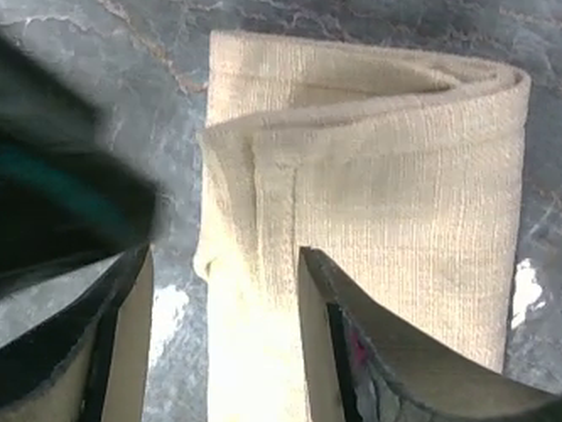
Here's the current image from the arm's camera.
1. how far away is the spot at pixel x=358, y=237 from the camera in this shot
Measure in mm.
approx. 171 mm
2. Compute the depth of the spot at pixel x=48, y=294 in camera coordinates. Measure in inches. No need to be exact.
approx. 10 in
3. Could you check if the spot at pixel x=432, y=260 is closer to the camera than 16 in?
yes
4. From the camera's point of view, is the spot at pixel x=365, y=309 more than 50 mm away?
yes
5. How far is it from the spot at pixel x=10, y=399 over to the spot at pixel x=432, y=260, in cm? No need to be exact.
approx. 12 cm
